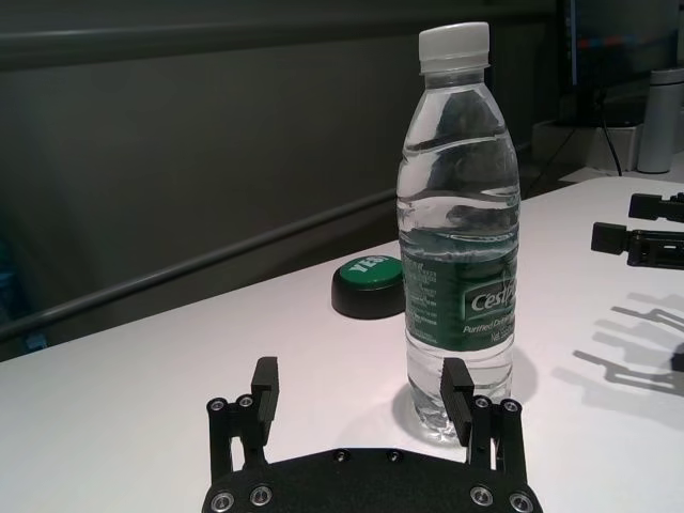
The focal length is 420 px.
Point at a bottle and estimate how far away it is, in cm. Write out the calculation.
Pixel: (460, 214)
Opposite edges: (399, 233), (518, 233)
Size in the image = 518 - 399 = 119 px
Physical size ≈ 6.1 cm
Distance = focal length × physical size / size in the image = 420 × 6.1 / 119 = 21.5 cm
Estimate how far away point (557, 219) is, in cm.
57.5
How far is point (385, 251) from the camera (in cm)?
55.0
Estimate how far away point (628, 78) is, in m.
1.065
